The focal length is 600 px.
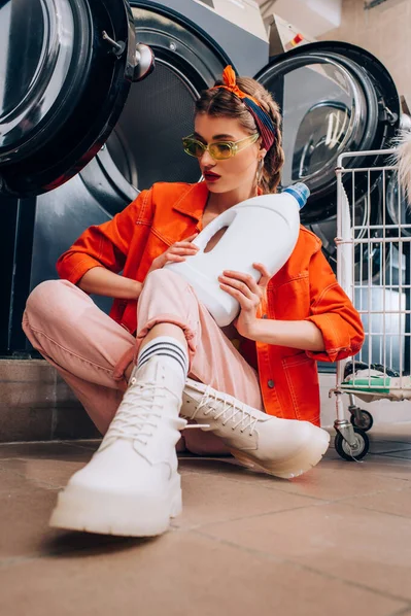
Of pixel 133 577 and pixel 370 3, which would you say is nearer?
pixel 133 577

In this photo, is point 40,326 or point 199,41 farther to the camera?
point 199,41

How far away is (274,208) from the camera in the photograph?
4.30ft

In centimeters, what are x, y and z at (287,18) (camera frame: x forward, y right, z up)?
(374, 52, 182)

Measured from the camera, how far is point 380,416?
9.66 ft

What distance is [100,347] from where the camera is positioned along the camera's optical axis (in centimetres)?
128

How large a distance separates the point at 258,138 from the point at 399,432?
151cm

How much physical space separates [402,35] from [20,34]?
2.98 m

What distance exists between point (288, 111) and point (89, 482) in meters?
2.17

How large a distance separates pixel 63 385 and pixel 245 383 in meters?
0.67

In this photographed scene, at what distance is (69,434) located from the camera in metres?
1.78

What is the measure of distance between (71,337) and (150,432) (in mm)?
511

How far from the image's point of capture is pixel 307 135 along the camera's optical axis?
101 inches

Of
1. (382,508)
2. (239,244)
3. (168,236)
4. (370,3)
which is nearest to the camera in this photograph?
(382,508)

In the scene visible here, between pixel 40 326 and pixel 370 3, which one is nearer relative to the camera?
pixel 40 326

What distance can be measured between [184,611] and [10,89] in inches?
52.0

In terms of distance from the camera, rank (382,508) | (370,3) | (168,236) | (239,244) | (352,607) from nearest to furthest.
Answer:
(352,607) < (382,508) < (239,244) < (168,236) < (370,3)

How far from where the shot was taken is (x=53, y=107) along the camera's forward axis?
1.49 metres

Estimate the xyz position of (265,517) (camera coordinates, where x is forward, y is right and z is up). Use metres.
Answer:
(0.90, 0.09, -0.32)

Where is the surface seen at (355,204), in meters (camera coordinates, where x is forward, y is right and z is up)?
(2.47, 0.62, 0.43)

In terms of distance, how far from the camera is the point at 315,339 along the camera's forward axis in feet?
4.38

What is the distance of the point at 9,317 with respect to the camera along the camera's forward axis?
174 cm

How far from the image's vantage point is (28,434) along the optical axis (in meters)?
1.70
